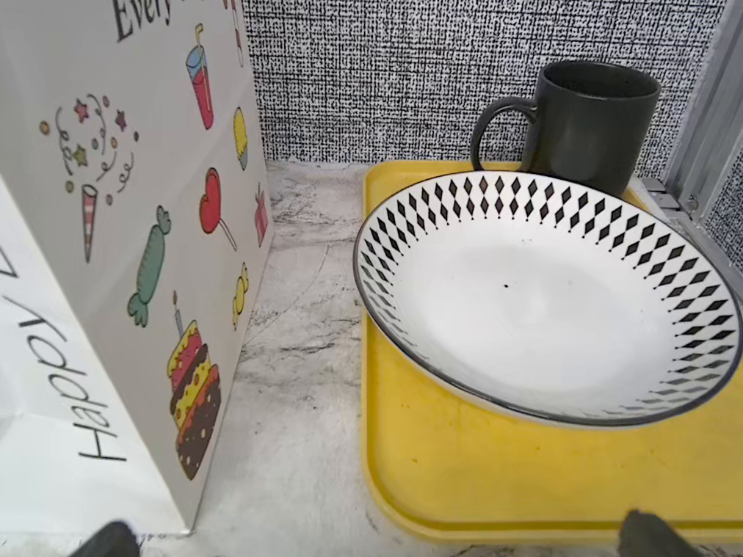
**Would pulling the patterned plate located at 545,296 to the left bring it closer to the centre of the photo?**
yes

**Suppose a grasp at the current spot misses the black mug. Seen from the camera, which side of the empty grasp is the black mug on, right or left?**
right

